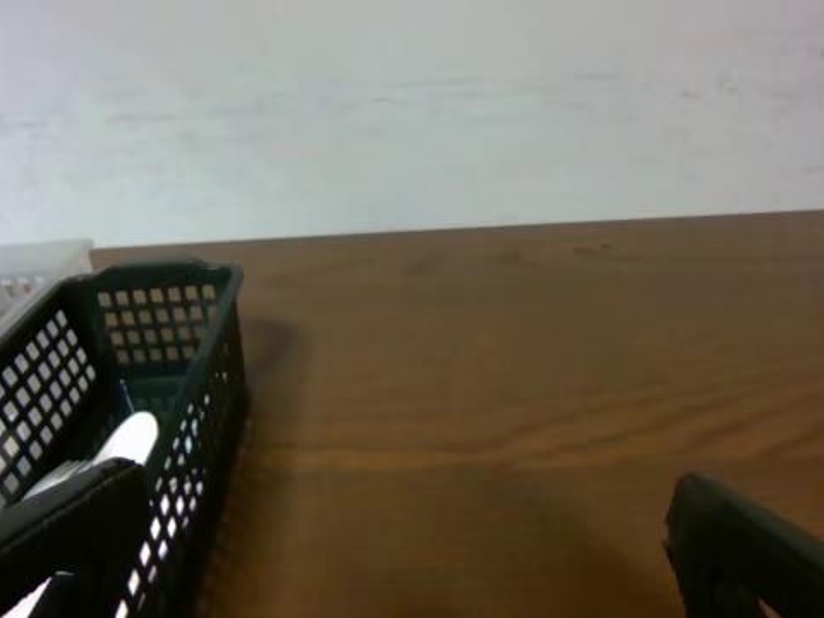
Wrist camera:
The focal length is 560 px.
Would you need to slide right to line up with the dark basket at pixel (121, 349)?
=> no
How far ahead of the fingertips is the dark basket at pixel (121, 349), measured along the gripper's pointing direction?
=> ~0.273 meters
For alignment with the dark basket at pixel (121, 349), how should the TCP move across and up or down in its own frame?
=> left by 0.203 meters, down by 0.120 meters
